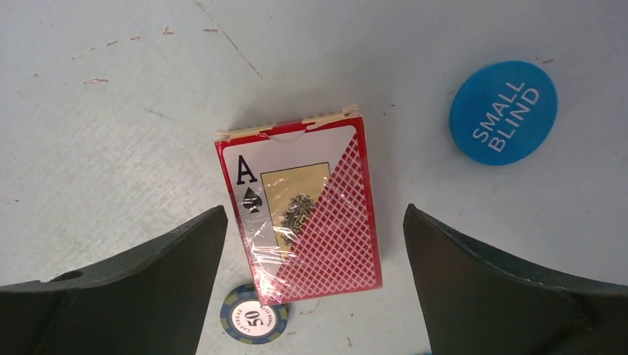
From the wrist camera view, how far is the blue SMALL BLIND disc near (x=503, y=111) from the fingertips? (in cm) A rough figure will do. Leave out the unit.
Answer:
10
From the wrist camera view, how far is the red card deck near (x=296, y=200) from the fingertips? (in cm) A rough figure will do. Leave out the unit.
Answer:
1
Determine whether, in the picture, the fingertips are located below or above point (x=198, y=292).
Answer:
above
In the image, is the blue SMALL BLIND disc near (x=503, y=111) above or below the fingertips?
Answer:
above
